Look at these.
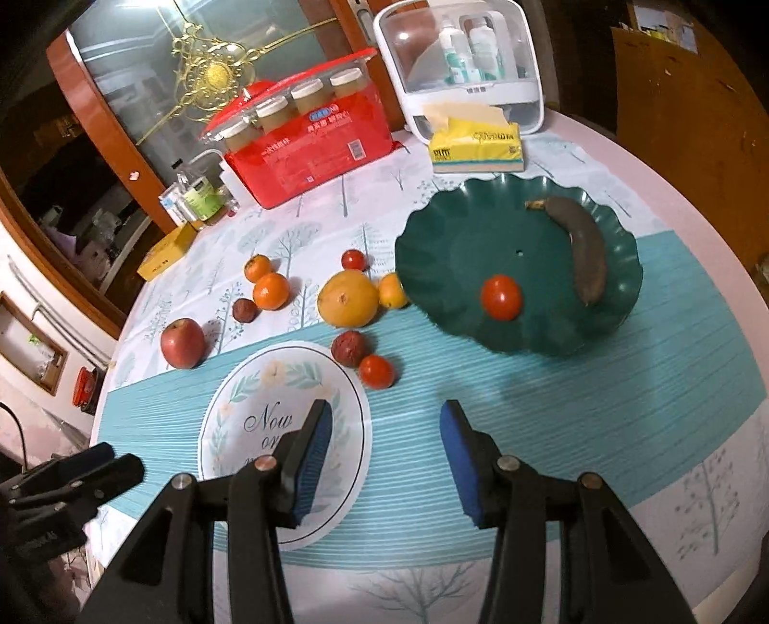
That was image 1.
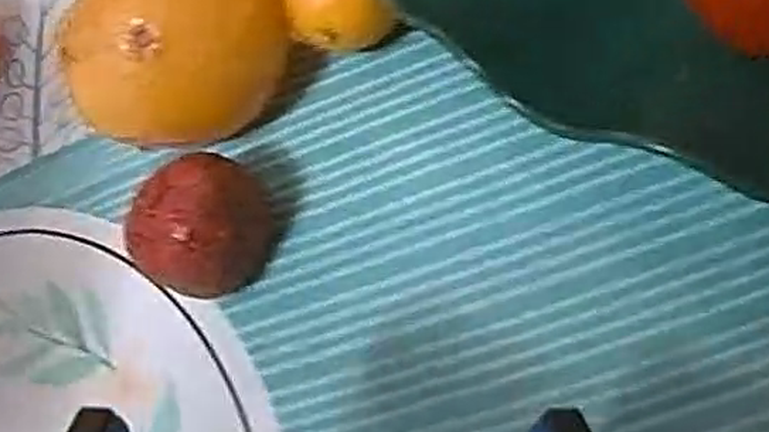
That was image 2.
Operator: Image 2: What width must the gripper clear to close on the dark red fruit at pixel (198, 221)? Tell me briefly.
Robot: Maybe 3.2 cm.
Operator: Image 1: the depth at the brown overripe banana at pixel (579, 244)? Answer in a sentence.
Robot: Its depth is about 21.1 cm.
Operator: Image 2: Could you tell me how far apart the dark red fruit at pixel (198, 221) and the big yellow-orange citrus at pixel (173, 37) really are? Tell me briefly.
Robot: About 4.0 cm apart.
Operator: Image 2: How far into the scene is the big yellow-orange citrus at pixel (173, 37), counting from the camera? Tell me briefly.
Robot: Estimated at 18.0 cm.
